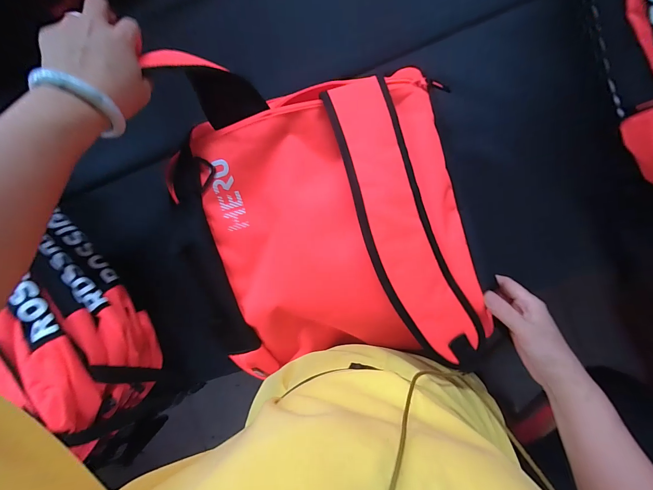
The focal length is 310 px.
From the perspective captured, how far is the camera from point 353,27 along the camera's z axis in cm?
53.7

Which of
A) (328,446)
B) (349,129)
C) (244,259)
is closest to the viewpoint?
(328,446)

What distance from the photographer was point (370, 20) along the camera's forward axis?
1.754ft

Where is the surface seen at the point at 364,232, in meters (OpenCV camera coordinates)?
(0.044, -0.015, 0.349)

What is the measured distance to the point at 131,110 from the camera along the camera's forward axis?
31.9cm

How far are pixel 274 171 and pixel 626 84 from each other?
0.462m

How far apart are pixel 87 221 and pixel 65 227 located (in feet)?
0.108

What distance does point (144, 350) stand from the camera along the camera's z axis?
0.541 m

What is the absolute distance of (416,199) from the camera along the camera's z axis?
353 mm

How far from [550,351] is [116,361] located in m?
0.592

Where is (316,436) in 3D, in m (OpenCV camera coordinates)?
(-0.006, 0.126, 0.201)

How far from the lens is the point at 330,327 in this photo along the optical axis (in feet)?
1.476

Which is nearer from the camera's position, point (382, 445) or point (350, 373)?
point (382, 445)

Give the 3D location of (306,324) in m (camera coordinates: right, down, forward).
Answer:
(-0.030, 0.118, 0.454)

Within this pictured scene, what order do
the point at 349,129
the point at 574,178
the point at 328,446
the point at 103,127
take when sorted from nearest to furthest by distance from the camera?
the point at 328,446 → the point at 103,127 → the point at 349,129 → the point at 574,178

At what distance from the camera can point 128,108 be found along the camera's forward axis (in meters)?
0.316

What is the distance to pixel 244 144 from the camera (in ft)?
1.331

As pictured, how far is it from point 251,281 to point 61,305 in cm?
28.8

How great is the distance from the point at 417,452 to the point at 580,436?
248 mm

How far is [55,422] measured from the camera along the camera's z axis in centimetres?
41.0

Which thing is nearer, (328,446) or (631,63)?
(328,446)

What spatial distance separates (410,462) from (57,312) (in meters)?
0.518

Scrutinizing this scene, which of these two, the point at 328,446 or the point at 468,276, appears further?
the point at 468,276
